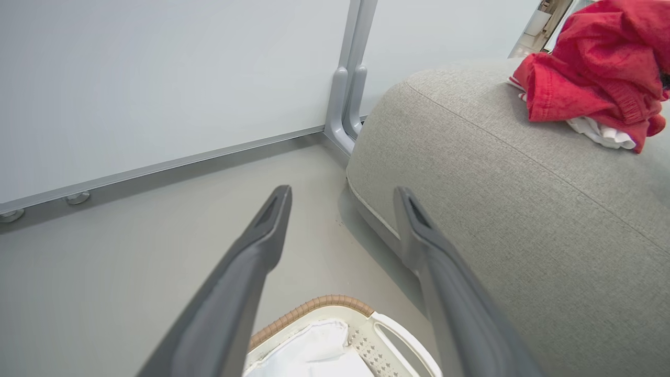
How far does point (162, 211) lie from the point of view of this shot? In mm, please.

The z-distance from the camera to point (162, 211) is 538 millimeters.

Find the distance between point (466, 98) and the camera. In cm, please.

Along the camera's viewing axis, point (466, 98) is 35.4 centimeters out.

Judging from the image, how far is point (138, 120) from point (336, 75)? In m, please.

In the real scene, point (138, 120) and point (336, 75) are separated by 0.439 meters, point to point.

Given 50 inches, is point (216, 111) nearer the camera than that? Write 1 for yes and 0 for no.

1

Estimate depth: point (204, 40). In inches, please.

The range from the camera to point (204, 40) is 17.0 inches.

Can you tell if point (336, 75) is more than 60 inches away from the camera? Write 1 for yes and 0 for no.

0

